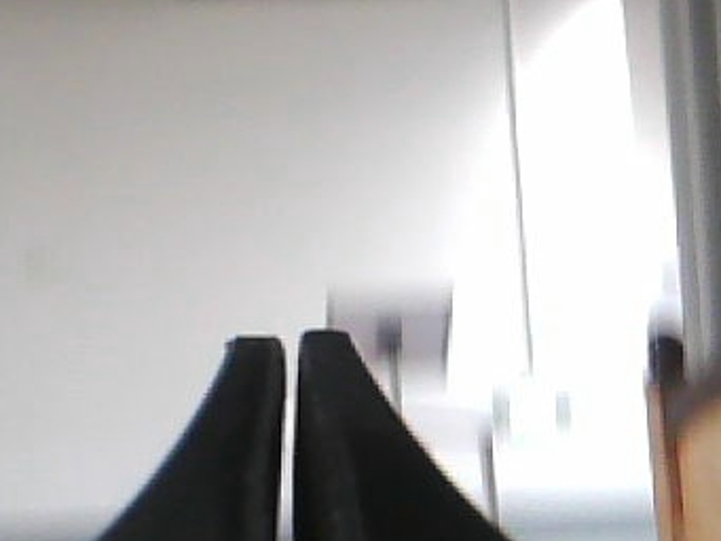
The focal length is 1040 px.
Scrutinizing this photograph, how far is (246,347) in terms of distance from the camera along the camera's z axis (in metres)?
0.11

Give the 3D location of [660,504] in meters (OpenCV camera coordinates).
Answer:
(0.425, 0.329, 1.586)

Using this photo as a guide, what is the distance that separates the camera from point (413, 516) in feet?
0.27

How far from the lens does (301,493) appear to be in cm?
10.5

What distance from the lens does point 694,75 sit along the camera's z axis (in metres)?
1.69

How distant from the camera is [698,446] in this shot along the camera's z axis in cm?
149.9

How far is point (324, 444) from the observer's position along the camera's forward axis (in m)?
0.10

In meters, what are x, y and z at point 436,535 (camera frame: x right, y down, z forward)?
(0.005, 0.019, 0.080)

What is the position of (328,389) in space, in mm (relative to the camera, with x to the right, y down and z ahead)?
(-3, 12, 104)

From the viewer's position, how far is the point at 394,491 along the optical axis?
8.6 centimetres

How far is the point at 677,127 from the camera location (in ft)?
5.77

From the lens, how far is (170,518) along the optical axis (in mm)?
80
